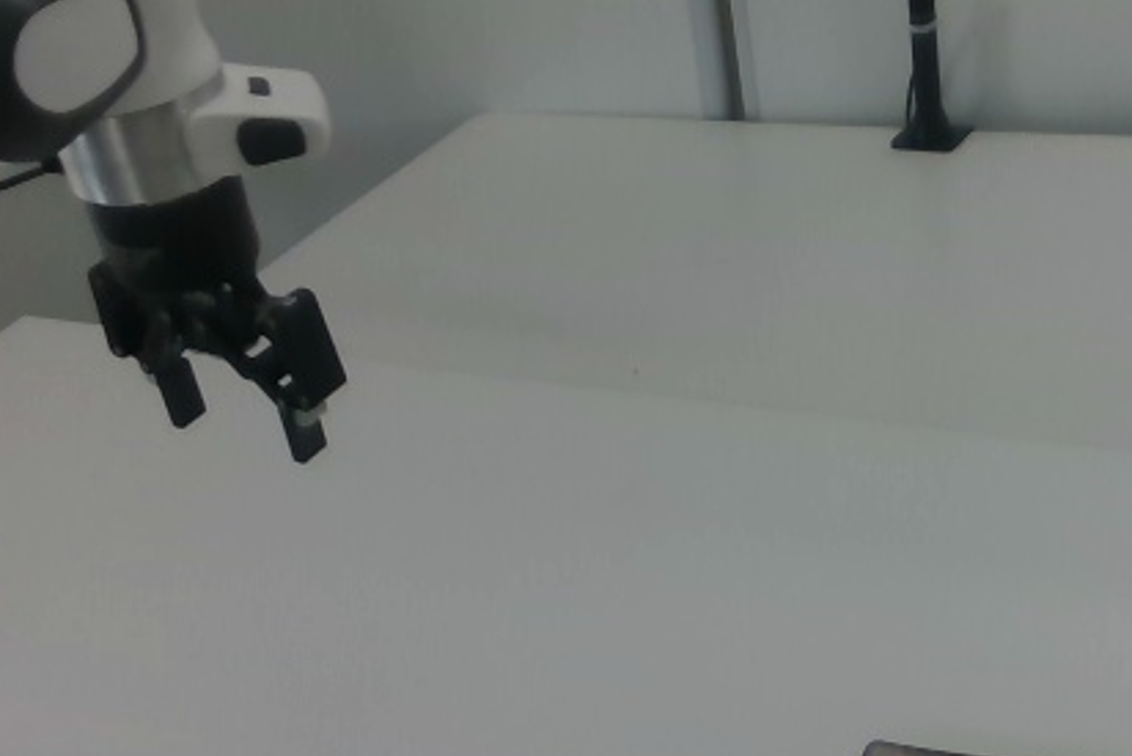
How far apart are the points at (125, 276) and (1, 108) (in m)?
0.171
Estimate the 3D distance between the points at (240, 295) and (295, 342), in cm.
3.9
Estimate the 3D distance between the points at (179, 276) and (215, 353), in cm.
6.5
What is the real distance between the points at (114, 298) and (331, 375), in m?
0.135
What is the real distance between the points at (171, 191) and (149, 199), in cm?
2.0
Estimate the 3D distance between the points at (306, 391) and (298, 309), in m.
0.045
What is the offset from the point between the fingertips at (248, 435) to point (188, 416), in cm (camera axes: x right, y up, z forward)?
-3.9, 1.2, 1.5
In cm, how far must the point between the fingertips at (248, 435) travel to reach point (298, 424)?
5.7
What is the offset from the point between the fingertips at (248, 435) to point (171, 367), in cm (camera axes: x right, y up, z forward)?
-4.3, 3.9, -0.4
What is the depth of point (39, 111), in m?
0.708
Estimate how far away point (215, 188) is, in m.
0.852
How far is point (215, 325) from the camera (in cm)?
88.4
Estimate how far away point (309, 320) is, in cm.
87.5
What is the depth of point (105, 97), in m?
0.741
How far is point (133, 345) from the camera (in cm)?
94.6
